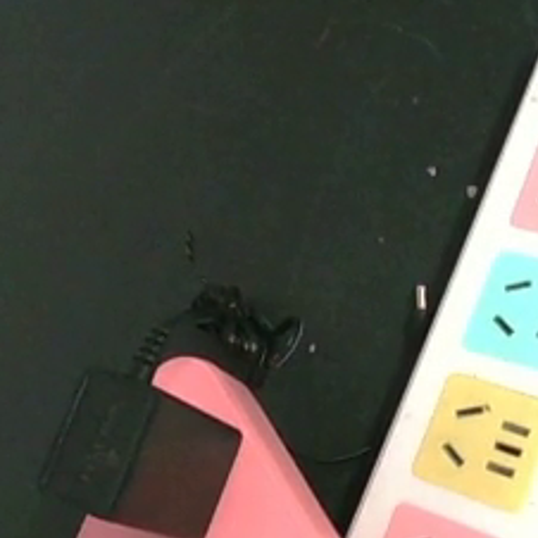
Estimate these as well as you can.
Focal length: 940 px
Q: If the socket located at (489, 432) stays put and the plug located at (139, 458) is nudged so they touch, which way is the plug nudged, left or right, as the camera sees it?
A: right
Q: Which side of the frame should the arm head for if it wants to touch the plug: right or left?
A: left
